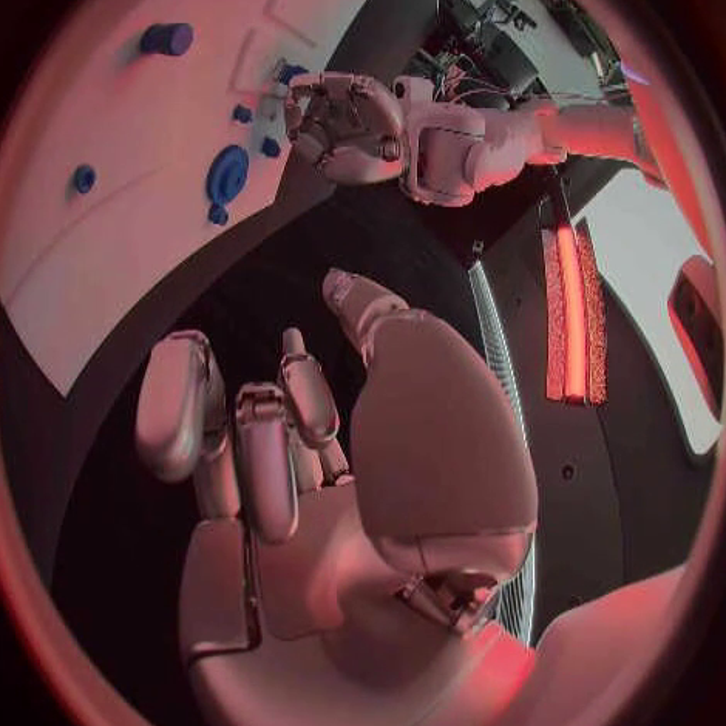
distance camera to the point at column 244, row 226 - 30.4 centimetres
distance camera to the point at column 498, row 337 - 175.4 centimetres
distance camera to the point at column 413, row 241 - 182.2 centimetres
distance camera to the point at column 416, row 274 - 162.4 centimetres
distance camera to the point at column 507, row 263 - 196.4 centimetres
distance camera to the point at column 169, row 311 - 21.4 centimetres
